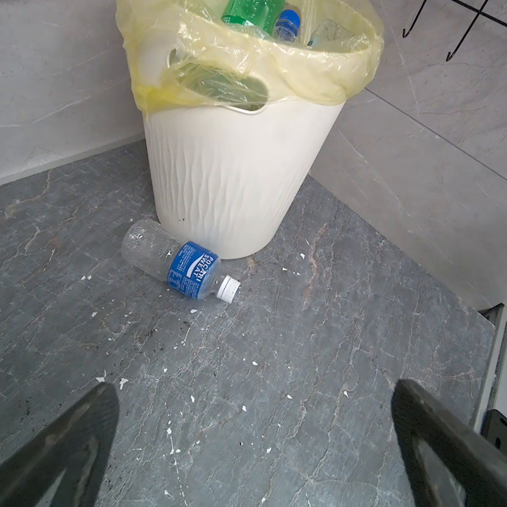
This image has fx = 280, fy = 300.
which direction should the gripper slide sideways so it gets farther from the blue label?

right

Where the blue label at (193,261) currently is, that's where the bin at (241,99) should go; what's the move in the camera's left/right, up/down and forward/back directions?

left 6.8cm, down 13.4cm and forward 12.8cm

